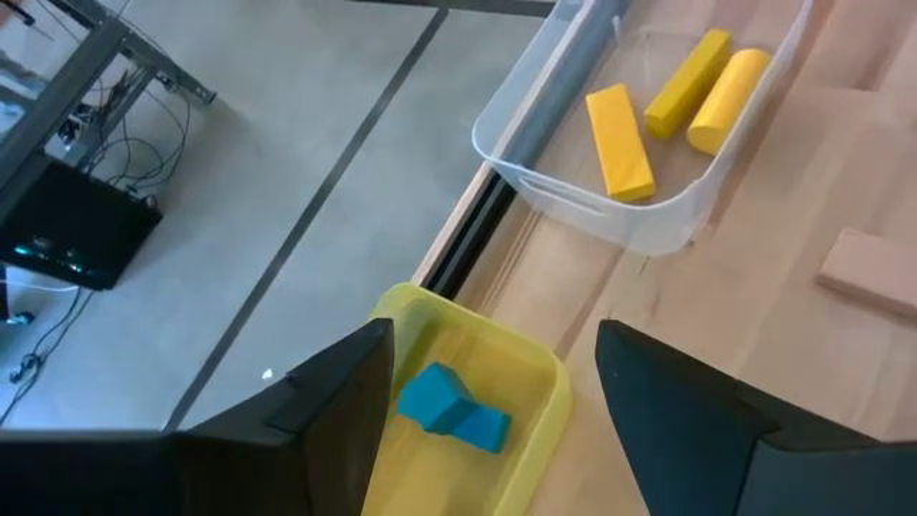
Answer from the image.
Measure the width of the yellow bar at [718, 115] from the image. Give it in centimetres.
2.1 centimetres
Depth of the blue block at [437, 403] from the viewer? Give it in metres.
0.271 metres
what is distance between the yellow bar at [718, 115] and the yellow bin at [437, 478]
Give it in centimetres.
28.6 centimetres
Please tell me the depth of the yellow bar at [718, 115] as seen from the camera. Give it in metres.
0.278 metres
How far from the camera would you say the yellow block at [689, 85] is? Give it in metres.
0.300 metres
